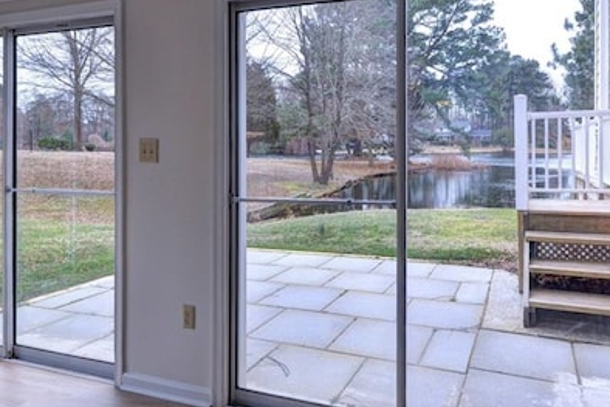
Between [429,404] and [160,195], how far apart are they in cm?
171

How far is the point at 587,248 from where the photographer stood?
194 cm

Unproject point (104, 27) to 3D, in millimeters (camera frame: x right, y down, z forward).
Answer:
(-1124, -1007, 2913)

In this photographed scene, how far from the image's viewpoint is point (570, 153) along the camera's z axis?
6.27ft

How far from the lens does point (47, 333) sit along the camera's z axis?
3.30 m

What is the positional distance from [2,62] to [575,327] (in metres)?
3.59

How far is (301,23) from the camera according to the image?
2421 millimetres

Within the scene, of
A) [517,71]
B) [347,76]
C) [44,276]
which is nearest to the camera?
[517,71]

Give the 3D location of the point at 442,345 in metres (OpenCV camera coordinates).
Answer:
(0.63, 0.64, 2.22)

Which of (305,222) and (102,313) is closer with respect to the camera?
(305,222)

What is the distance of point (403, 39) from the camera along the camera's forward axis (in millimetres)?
2147

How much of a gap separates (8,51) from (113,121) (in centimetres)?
96

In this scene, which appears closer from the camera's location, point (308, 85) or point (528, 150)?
point (528, 150)

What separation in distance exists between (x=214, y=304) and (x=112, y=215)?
0.87 m

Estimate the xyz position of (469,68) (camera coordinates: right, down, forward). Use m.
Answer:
(0.71, -0.58, 2.05)

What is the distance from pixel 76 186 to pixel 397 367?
213 centimetres

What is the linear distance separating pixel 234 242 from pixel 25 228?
1.57 meters

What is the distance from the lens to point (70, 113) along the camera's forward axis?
10.1ft

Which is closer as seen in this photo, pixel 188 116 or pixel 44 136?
pixel 188 116

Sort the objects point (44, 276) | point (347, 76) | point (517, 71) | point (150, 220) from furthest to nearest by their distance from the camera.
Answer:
point (44, 276) > point (150, 220) > point (347, 76) > point (517, 71)

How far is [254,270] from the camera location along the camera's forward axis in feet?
8.63

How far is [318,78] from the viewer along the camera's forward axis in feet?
7.87

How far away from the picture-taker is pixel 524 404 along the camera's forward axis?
6.81 ft
